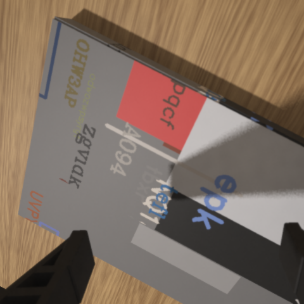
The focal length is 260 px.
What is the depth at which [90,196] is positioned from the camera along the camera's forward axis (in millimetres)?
151

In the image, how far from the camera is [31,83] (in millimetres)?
152

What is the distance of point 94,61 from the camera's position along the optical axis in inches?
4.76

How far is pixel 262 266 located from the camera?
0.422 feet

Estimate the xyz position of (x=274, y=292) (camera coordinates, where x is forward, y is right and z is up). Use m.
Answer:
(0.132, 0.066, -0.075)

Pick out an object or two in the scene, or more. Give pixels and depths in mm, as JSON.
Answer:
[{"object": "book", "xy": [188, 178], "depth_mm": 125}]

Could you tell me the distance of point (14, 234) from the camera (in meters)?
0.21

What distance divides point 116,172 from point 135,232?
3.8 cm

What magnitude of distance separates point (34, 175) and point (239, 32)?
132 millimetres

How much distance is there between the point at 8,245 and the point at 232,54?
0.684 ft

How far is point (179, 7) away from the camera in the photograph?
0.11 m

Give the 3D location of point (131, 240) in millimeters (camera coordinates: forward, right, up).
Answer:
(153, -11, -51)

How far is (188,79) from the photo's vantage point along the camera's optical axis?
11.9 centimetres

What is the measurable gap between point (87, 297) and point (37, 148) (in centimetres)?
12.6

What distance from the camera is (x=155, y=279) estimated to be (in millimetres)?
159
